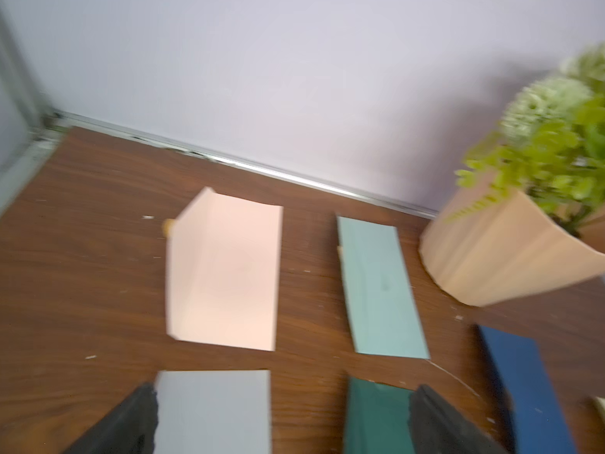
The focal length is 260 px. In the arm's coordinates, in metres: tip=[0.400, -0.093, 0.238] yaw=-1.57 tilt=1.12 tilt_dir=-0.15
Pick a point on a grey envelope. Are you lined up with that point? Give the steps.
Grey envelope: at (212, 411)
Going straight down, the gripper lands at: (219, 424)
Offset right in the image ≈ -0.009 m
Offset up in the image ≈ 0.010 m
Image right, in the arm's axes = (cos(yaw), sin(yaw)) = (cos(-1.57), sin(-1.57)) = (0.001, -1.000)
Image up, in the arm's axes = (-sin(yaw), cos(yaw)) = (1.000, 0.001)
Move = offset right * image right + offset up * image up = -0.009 * (0.001, -1.000) + 0.010 * (1.000, 0.001) = (0.010, 0.009) m
New position = tip + move = (0.400, -0.093) + (0.010, 0.009) = (0.410, -0.084) m
Distance to move = sqrt(0.010^2 + 0.009^2) = 0.013 m
Lined up (within 0.02 m)? 0.013 < 0.02, so yes
